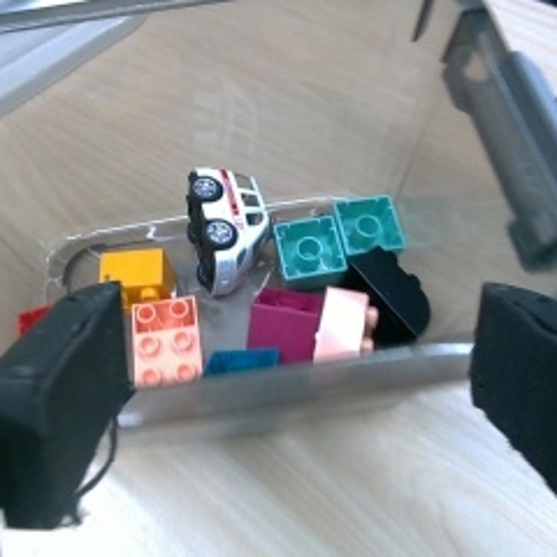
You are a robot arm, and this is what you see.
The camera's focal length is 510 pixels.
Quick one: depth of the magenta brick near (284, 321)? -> ~23.4 cm
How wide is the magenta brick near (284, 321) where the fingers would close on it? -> ~3.0 cm
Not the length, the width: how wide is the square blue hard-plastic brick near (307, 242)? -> ~3.2 cm
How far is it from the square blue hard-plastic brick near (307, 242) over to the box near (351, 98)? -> ~7.3 cm
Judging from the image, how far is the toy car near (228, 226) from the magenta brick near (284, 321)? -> ~5.4 cm
